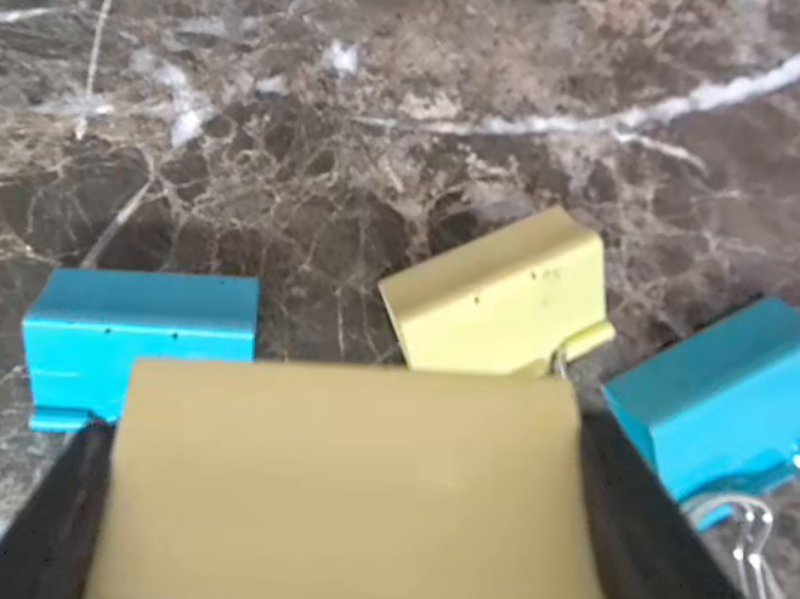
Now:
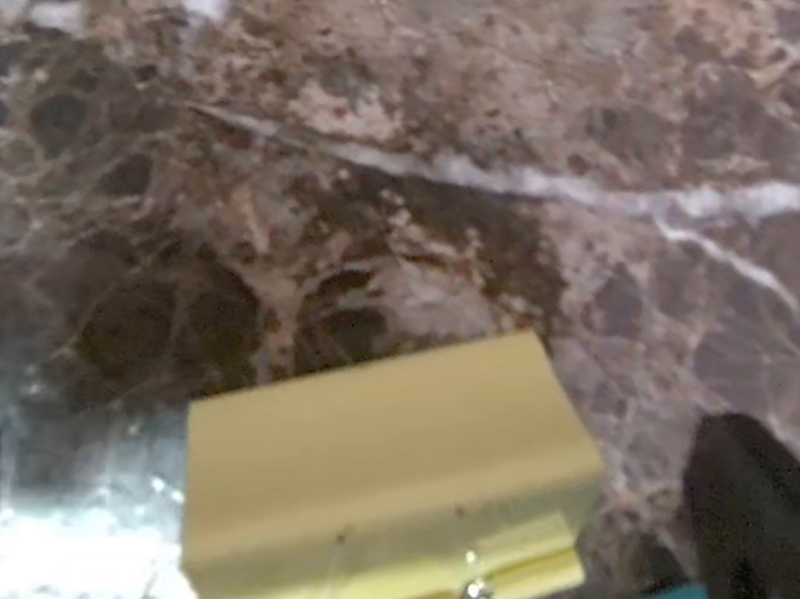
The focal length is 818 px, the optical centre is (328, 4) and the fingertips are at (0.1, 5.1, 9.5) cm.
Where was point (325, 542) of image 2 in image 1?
[470, 303]
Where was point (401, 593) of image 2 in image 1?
[523, 359]
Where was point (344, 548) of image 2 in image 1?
[479, 305]
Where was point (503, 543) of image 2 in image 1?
[566, 314]
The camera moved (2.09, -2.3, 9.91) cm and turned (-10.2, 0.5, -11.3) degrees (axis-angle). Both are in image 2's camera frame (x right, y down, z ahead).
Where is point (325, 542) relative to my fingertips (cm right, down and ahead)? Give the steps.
Same point in image 1: (470, 303)
Lens distortion: small
Corrected for the turn = (470, 303) rotated by (10.2, -0.5, 11.3) degrees = (412, 167)
Shift in y = 167 - 542 = -375 px
Pixels from centre = 167 - 4 = 163 px
Depth = (focal length × move down - pixels from centre × move ahead) / shift = (818 × (-2.3) - 163 × 9.91) / (-375) = (-1881.4 - 1615.33) / (-375) = -3496.73 / (-375) = 9.3 cm
Right of the camera ≈ 0.0 cm
Down from the camera ≈ 5.7 cm
Offset = (right, down, depth) - fingertips = (0.0, 5.7, 9.3) - (0.1, 5.1, 9.5) = (-0.1, 0.6, -0.2) cm
Between the fingers? yes
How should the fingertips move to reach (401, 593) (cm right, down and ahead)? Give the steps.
Same point in image 1: (523, 359)
Lens distortion: small
Corrected for the turn = (523, 359) rotated by (10.2, -0.5, 11.3) degrees = (449, 225)
Shift in y = 225 - 593 = -368 px
Pixels from centre = 225 - 4 = 221 px
Depth = (focal length × move down - pixels from centre × move ahead) / shift = (818 × (-2.3) - 221 × 9.91) / (-368) = (-1881.4 - 2190.11) / (-368) = -4071.51 / (-368) = 11.1 cm
Right of the camera ≈ 1.0 cm
Down from the camera ≈ 7.5 cm
Offset = (right, down, depth) - fingertips = (1.0, 7.5, 11.1) - (0.1, 5.1, 9.5) = (0.9, 2.4, 1.6) cm
Between the fingers? no
